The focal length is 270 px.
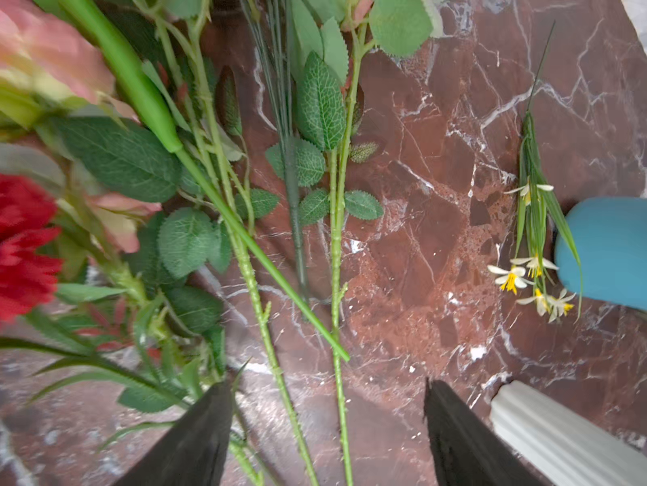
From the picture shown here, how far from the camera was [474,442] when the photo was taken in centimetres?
6.4

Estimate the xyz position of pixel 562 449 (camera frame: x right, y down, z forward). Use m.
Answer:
(0.202, 0.163, 0.226)

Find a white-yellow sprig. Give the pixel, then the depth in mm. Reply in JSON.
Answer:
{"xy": [533, 253], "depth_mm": 245}

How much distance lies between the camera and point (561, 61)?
26.2cm

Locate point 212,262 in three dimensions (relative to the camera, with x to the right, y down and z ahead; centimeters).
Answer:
(-7.3, 1.2, 18.2)

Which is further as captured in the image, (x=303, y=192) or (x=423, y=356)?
(x=423, y=356)

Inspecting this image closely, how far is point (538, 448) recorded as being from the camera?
241 millimetres

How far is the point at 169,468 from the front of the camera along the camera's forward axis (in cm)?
6.2

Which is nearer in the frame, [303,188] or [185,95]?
[185,95]

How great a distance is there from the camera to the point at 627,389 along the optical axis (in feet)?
1.222

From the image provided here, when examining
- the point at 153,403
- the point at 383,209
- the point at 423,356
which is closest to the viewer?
the point at 153,403

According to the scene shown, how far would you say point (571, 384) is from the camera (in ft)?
1.082

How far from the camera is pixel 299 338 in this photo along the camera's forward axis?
0.695 feet

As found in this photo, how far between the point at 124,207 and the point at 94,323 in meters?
0.055

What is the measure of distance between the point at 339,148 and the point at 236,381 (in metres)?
0.171

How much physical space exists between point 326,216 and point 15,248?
0.520 ft

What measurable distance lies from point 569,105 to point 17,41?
407 millimetres

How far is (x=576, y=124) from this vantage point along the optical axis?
0.915 ft
